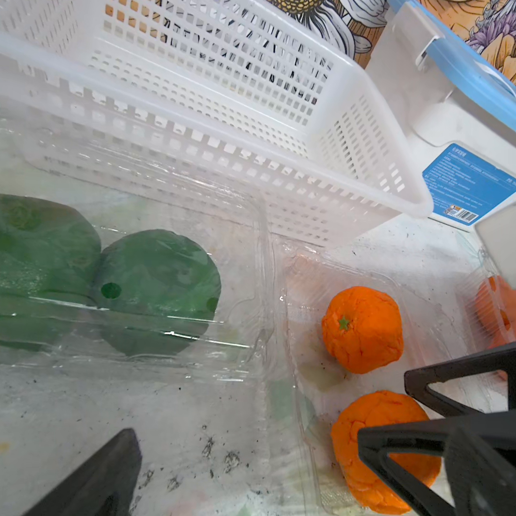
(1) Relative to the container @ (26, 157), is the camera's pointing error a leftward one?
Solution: no
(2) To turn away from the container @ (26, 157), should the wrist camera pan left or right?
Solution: right
